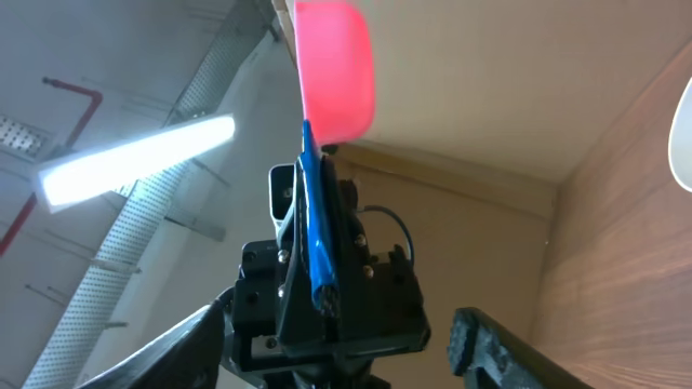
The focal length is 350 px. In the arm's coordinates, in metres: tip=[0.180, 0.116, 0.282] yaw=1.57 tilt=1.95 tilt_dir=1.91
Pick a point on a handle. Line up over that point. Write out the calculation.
Handle: pixel (316, 228)
Where the gripper would land: right of the image
Offset right in the image ~ 0.035 m (measured in the arm's xy plane; from this camera angle, the point appears left of the landing spot)
Offset up in the image ~ 0.009 m
Image right, in the arm's axes = (cos(yaw), sin(yaw)) = (cos(1.57), sin(1.57)) = (0.001, 1.000)
Image up, in the arm's axes = (-sin(yaw), cos(yaw)) = (-1.000, 0.001)
Move = offset right * image right + offset up * image up = 0.035 * (0.001, 1.000) + 0.009 * (-1.000, 0.001) = (-0.009, 0.035) m
Target = tip + move = (0.180, 0.116) + (-0.009, 0.035) = (0.171, 0.151) m
Length of the move = sqrt((-0.009)**2 + 0.035**2) = 0.036 m
Already lined up (within 0.02 m)? 0.036 >= 0.02, so no
